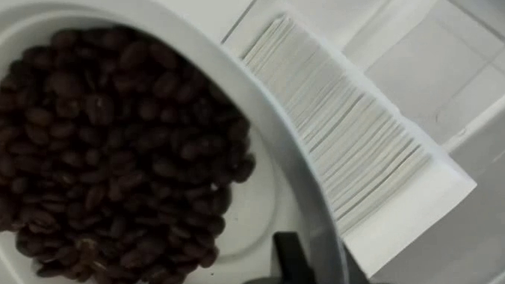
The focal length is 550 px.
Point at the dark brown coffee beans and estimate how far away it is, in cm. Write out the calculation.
Location: (98, 161)
Edge pixels: (1, 80), (217, 249)
Apparent size = sqrt((217 - 1)**2 + (249 - 80)**2) = 274 px
True size ~ 9.0 cm
Depth = focal length * true size / apparent size = 550 * 9.0 / 274 = 18.1 cm
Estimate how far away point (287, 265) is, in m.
0.145
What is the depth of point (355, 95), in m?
0.333
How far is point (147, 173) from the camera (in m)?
0.181
